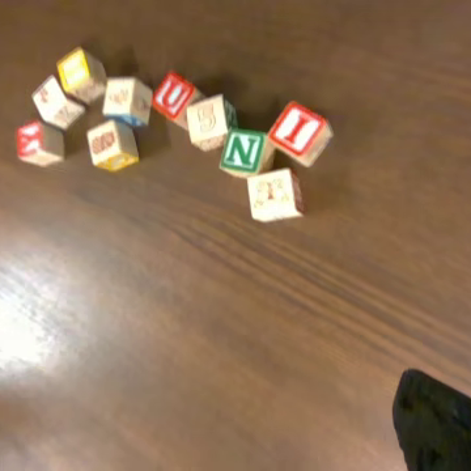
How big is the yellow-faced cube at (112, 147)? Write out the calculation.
Real size ~ 4.3 cm
Edge pixels: (106, 121), (118, 169)
Size in the image = sqrt((118 - 106)**2 + (169 - 121)**2) = 49 px
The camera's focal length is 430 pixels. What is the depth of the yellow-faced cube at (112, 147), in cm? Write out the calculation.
Depth = focal length * real size / size in the image = 430 * 4.3 / 49 = 37.7 cm
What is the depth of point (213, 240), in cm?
34.0
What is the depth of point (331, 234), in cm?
30.2
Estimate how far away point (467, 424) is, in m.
0.071
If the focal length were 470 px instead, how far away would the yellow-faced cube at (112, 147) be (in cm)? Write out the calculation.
Depth = focal length * real size / size in the image = 470 * 4.3 / 49 = 41.2 cm
